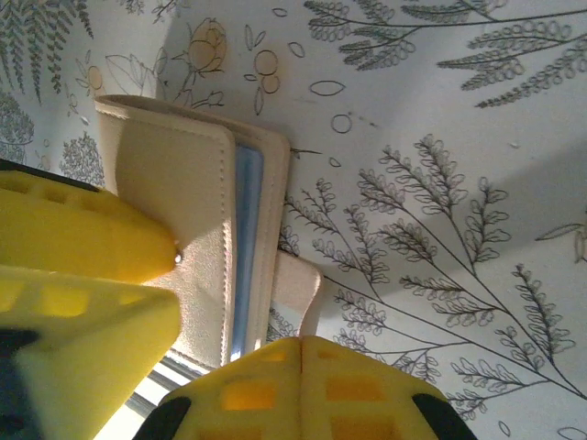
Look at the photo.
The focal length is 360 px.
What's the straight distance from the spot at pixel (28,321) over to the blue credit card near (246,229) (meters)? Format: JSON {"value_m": 0.064}
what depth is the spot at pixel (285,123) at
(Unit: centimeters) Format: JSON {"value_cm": 11.5}
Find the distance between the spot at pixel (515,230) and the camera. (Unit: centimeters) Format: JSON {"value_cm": 8.9}
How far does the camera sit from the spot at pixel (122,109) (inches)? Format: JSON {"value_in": 4.7}
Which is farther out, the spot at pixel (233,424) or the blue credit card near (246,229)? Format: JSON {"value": "blue credit card near (246,229)"}
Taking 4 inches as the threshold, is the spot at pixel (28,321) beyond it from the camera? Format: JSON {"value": false}
